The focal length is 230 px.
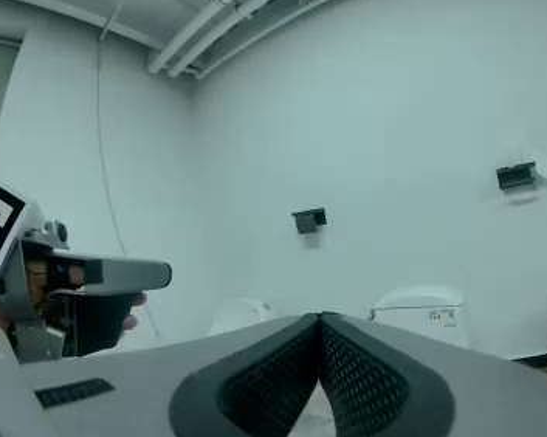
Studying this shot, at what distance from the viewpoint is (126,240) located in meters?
1.610

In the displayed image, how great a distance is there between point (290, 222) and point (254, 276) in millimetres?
539

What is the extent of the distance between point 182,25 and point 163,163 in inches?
51.52

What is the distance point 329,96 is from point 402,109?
47.7cm

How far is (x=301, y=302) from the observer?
154.3 cm

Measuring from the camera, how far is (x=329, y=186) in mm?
1362

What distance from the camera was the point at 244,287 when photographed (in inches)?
73.67

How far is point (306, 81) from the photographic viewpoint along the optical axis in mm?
1422

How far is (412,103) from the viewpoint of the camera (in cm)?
101.0

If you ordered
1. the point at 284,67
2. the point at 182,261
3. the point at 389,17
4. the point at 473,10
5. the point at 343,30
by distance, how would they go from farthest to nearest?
1. the point at 182,261
2. the point at 284,67
3. the point at 343,30
4. the point at 389,17
5. the point at 473,10

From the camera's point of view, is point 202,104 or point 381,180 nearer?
point 381,180

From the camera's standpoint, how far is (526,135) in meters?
0.665

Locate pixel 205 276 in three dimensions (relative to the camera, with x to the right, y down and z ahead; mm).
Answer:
(-590, 500, 2028)

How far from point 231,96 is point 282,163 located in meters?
0.864

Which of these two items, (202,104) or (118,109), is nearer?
(118,109)

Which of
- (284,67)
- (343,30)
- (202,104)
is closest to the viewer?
(343,30)

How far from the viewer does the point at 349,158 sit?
1.270m

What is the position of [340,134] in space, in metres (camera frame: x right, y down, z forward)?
(0.389, -0.506, 1.294)

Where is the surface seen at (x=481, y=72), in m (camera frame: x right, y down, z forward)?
(1.041, -0.748, 0.757)

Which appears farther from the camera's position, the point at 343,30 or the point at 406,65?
the point at 343,30

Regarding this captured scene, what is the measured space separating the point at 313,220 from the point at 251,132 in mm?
887

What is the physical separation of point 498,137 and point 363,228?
87.0 cm

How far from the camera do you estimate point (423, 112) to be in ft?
3.217
